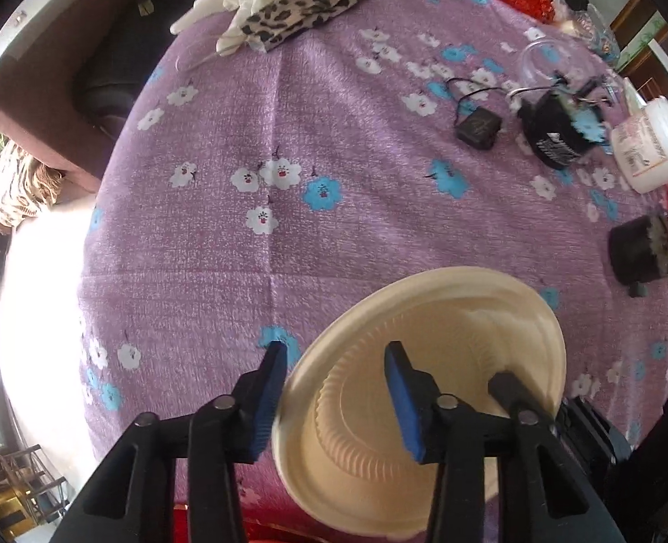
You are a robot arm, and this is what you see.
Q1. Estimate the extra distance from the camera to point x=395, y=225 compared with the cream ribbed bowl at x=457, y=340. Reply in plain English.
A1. How much farther point x=395, y=225 is than the cream ribbed bowl at x=457, y=340 from the camera: 2.5 cm.

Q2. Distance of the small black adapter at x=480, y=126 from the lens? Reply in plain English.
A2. In camera coordinates, the small black adapter at x=480, y=126 has a depth of 15.4 cm.

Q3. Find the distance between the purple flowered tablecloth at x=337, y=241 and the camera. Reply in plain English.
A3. Seen from the camera, the purple flowered tablecloth at x=337, y=241 lies at a depth of 16.0 cm.

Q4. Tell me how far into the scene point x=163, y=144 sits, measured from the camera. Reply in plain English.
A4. The z-distance from the camera to point x=163, y=144 is 16.7 cm.

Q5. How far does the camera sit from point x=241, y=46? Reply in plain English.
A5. The camera is separated from point x=241, y=46 by 18.0 cm.

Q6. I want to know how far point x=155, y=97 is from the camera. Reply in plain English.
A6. Point x=155, y=97 appears at a camera distance of 17.4 cm.

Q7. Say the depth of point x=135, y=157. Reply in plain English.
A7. From where the picture was taken, point x=135, y=157 is about 16.6 cm away.

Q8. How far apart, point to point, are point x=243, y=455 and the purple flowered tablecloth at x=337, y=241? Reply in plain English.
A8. distance from point x=243, y=455 to the purple flowered tablecloth at x=337, y=241 is roughly 12.2 cm

